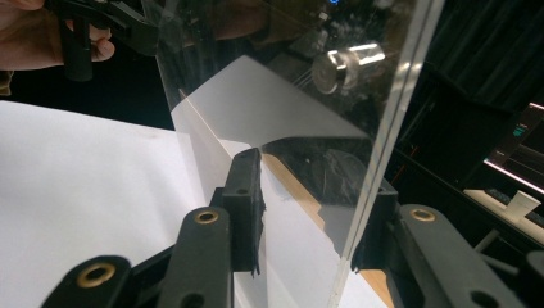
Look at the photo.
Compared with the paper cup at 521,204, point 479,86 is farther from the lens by 97.9 centimetres.
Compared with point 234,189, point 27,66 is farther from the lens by 19.2 centimetres.
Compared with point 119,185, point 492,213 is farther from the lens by 53.7 centimetres.
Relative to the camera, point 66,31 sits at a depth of 25.0 centimetres.
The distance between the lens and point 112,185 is 39.6 centimetres.
